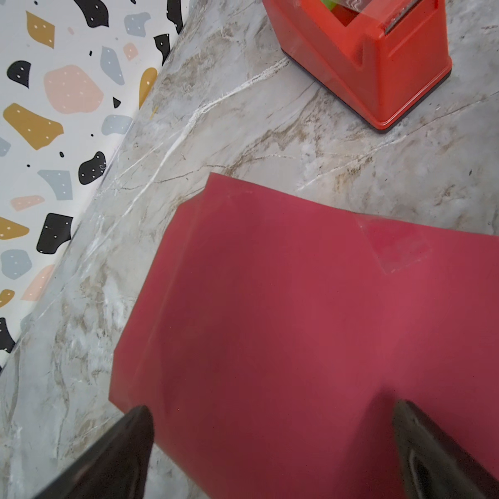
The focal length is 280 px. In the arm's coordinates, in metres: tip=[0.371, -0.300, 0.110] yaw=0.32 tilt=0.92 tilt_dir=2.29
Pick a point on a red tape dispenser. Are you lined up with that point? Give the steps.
Red tape dispenser: at (377, 53)
Going straight down, the gripper lands at: (341, 401)
Offset right in the picture ~ 0.054 m
Offset up in the picture ~ 0.178 m
Picture right, in the arm's axes = (cos(yaw), sin(yaw)) = (cos(0.32), sin(0.32)) = (0.949, 0.315)
Picture up, in the arm's axes = (-sin(yaw), cos(yaw)) = (-0.315, 0.949)
Move = offset right * picture right + offset up * picture up = 0.054 * (0.949, 0.315) + 0.178 * (-0.315, 0.949) = (-0.005, 0.186) m
Target = tip + move = (0.371, -0.300) + (-0.005, 0.186) = (0.366, -0.114) m
Length of the move = sqrt((-0.005)**2 + 0.186**2) = 0.186 m
Lined up (within 0.02 m)? 0.186 >= 0.02, so no
